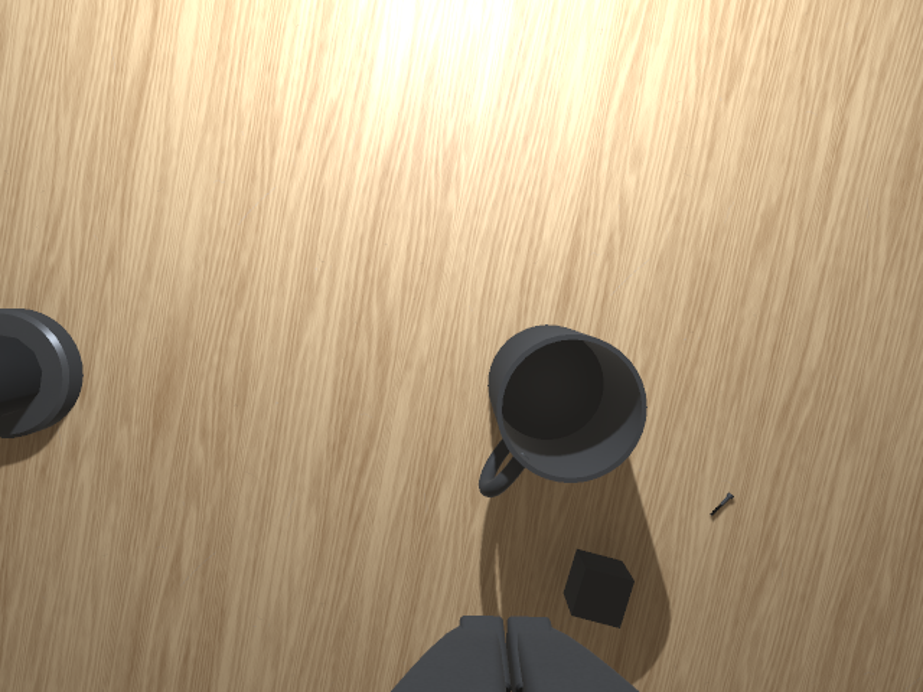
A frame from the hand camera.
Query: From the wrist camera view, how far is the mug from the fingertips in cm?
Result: 33.7 centimetres
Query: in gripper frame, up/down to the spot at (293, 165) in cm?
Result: up by 16.2 centimetres
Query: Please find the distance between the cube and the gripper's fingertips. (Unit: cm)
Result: 33.9 centimetres
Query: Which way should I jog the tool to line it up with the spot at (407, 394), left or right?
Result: left
